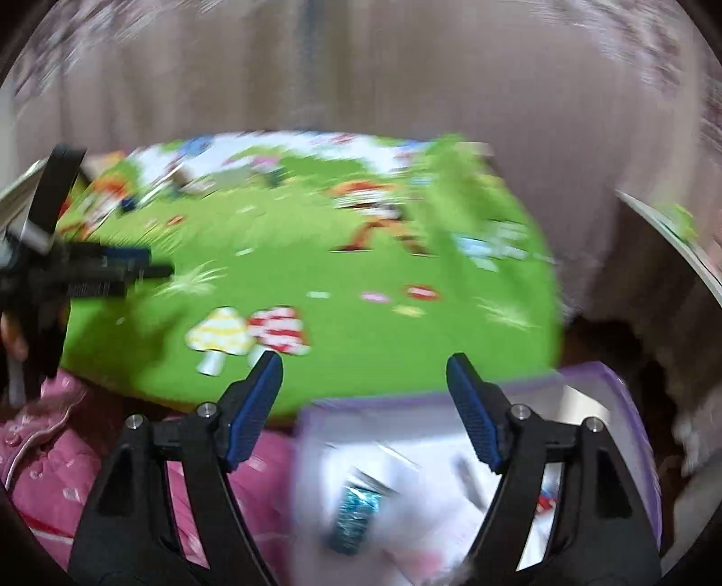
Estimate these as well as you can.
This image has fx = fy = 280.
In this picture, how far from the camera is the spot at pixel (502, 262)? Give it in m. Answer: 0.310
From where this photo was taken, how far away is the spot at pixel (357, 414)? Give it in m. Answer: 0.186
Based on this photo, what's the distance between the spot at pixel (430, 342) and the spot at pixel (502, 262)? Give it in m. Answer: 0.153
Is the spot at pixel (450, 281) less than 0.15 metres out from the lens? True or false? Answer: false
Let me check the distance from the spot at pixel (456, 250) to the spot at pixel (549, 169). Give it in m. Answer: 0.518
